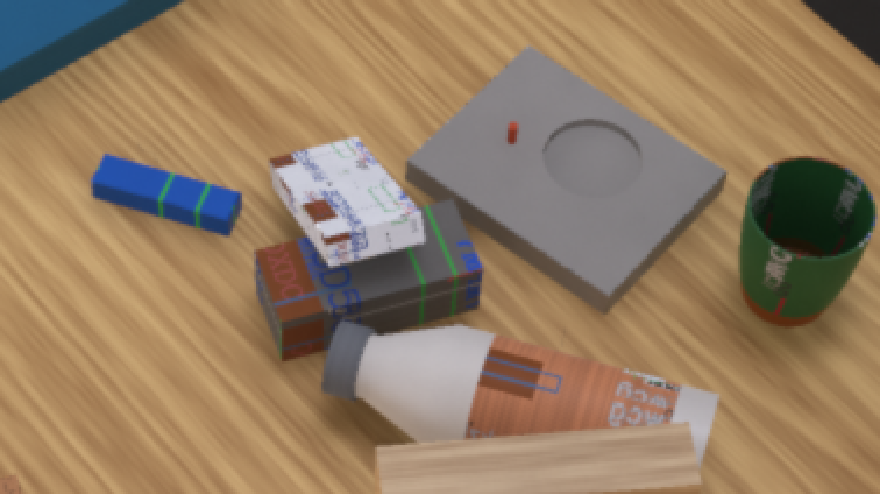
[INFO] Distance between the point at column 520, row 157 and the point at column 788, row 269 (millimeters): 134 mm
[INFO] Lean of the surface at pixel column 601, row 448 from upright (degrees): 90 degrees
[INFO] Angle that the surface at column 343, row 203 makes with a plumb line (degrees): 59 degrees
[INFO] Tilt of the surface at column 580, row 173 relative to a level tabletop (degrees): 0 degrees
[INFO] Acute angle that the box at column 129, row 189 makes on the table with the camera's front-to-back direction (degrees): 76 degrees
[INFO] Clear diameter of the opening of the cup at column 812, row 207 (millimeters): 49 mm
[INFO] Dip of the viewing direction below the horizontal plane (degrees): 54 degrees
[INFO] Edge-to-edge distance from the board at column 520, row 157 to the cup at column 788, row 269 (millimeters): 28 mm
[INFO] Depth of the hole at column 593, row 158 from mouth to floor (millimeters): 5 mm
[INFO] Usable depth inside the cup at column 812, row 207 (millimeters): 53 mm
